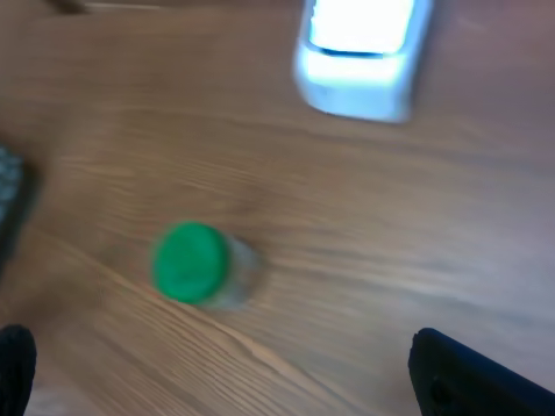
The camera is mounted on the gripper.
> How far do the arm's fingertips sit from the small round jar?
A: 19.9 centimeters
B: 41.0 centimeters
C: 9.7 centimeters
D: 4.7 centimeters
A
